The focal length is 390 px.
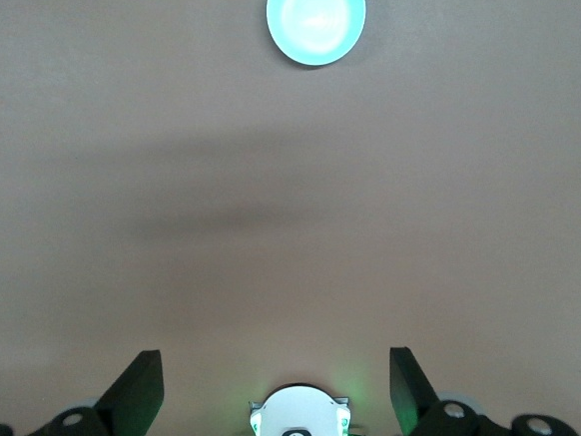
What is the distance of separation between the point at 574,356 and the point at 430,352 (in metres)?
0.26

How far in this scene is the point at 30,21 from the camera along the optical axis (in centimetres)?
51.6

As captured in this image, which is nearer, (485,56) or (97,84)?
(485,56)

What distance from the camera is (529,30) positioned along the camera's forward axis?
0.49 m

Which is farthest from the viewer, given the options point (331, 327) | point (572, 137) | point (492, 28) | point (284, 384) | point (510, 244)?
point (284, 384)

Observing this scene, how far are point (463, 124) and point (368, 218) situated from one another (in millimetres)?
190

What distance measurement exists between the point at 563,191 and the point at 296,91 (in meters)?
0.42

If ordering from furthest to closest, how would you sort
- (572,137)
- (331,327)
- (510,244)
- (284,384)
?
(284,384) > (331,327) > (510,244) > (572,137)

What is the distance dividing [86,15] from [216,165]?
0.26 meters

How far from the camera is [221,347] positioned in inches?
26.96

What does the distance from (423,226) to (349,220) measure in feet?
0.38

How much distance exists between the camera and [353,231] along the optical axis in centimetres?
60.0

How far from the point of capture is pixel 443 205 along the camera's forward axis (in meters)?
0.58

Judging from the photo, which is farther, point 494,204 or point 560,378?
point 560,378

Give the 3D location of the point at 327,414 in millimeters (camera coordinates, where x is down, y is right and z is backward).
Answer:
(348, 66, -681)

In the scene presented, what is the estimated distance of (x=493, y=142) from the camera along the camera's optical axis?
0.54 meters

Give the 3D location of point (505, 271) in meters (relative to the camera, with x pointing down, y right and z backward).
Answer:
(0.087, 0.349, -0.613)

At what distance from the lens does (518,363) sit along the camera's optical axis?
2.208 ft

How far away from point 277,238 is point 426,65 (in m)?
0.33

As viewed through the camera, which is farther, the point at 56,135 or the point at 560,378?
the point at 560,378

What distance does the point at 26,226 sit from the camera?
0.62 m

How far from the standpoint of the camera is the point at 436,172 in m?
0.56

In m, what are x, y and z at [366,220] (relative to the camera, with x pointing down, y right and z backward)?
(0.004, 0.118, -0.592)
